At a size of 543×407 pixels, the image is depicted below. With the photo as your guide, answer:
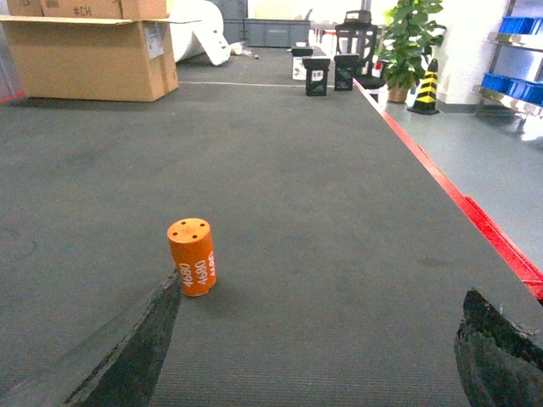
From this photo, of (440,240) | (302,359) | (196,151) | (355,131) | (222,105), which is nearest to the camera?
(302,359)

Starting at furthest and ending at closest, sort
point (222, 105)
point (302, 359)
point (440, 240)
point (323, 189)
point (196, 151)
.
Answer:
1. point (222, 105)
2. point (196, 151)
3. point (323, 189)
4. point (440, 240)
5. point (302, 359)

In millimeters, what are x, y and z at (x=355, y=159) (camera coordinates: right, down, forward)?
(173, -116, 759)

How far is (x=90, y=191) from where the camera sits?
1.969ft

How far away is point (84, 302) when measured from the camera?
37.7cm

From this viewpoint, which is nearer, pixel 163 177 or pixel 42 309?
pixel 42 309

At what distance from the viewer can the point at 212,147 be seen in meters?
0.803

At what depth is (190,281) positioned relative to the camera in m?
0.373

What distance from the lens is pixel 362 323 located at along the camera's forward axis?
360 millimetres

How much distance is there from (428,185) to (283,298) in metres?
0.412

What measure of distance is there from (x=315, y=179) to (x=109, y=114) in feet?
2.333

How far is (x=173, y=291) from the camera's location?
3.83 inches

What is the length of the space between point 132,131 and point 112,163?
220 millimetres

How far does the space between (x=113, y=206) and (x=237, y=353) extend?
0.354 meters

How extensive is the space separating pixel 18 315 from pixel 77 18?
3.448 ft

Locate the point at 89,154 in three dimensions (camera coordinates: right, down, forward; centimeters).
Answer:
(-41.4, -12.6, 74.9)

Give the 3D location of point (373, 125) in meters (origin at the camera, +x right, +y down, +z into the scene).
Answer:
(0.276, -0.247, 0.977)

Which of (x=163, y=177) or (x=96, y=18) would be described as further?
(x=96, y=18)

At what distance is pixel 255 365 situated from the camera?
1.049 feet

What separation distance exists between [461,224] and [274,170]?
35.1 cm

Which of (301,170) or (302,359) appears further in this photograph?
(301,170)

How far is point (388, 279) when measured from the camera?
16.52 inches

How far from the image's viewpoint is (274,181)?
64.7 centimetres
